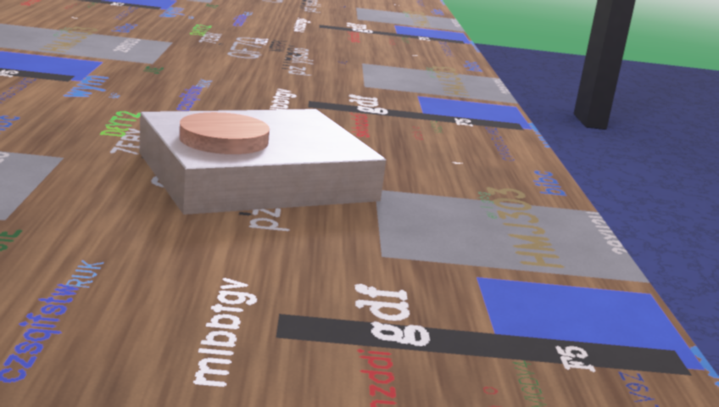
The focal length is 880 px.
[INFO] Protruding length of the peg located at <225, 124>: 0.7 cm
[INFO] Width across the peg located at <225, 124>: 3.8 cm
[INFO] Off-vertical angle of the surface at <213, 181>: 0°
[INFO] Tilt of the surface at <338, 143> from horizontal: 0°
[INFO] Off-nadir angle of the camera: 69°
